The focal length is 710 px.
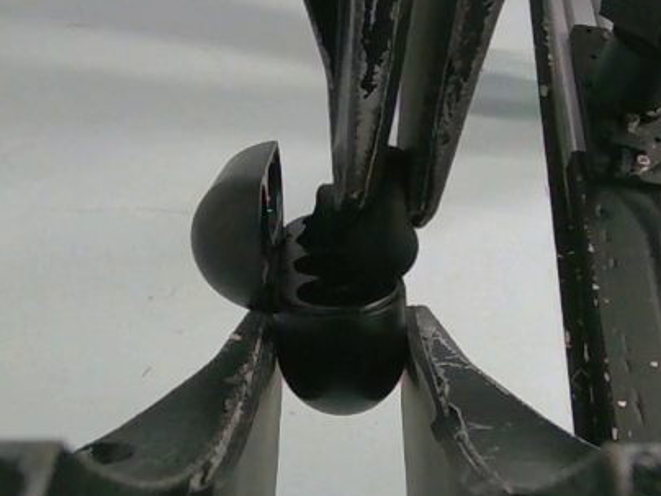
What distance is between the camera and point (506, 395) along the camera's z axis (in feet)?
0.32

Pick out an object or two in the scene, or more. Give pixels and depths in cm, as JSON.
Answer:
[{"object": "black earbud", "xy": [365, 229], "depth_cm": 12.1}]

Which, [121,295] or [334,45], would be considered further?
[121,295]

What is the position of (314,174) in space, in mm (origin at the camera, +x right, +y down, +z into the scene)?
(-11, -53, 506)

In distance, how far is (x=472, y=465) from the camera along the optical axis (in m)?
0.07

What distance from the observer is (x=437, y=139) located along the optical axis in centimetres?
11.4

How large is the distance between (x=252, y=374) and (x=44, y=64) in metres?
0.53

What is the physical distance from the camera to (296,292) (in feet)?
0.40

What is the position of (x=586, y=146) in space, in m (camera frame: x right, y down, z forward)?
(0.200, -0.079, 0.539)

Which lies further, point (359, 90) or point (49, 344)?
point (49, 344)

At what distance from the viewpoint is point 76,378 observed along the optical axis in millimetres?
394

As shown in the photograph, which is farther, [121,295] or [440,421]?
[121,295]

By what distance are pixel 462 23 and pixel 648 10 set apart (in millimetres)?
448

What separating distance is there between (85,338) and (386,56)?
1.142 ft

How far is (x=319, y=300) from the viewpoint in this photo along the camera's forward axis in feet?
0.40

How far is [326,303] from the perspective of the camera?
0.12 m

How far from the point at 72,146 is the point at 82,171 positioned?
0.03 metres

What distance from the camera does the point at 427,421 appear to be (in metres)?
0.10
